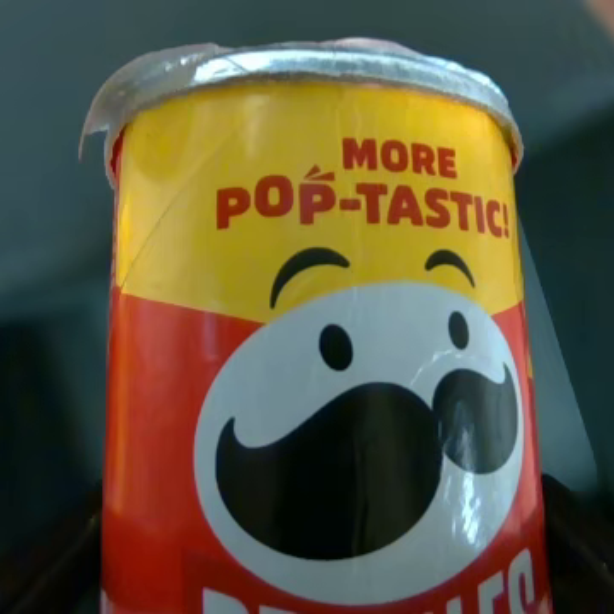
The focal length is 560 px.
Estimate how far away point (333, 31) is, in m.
0.151
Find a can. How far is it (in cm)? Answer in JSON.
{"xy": [321, 469], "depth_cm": 5.8}
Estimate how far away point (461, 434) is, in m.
0.062
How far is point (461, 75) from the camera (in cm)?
6.8
